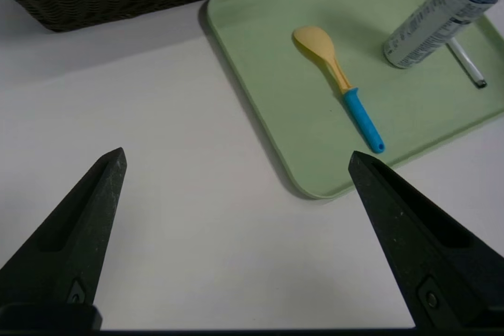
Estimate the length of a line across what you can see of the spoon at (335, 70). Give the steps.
True span ≈ 15.8 cm
Opposite edges: (304, 26), (380, 136)
Span in the image = √((380 - 304)² + (136 - 26)²) = 134 px
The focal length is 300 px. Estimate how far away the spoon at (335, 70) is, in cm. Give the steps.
Distance from the camera = focal length · true span / span in the image = 300 · 15.8 / 134 = 35.4 cm
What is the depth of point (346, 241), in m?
0.297
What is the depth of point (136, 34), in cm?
33.3
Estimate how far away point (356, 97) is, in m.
0.336
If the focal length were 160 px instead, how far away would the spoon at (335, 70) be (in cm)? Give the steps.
Distance from the camera = focal length · true span / span in the image = 160 · 15.8 / 134 = 18.9 cm
